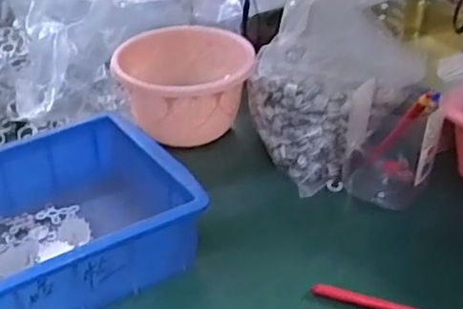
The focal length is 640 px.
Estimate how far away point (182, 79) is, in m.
0.653
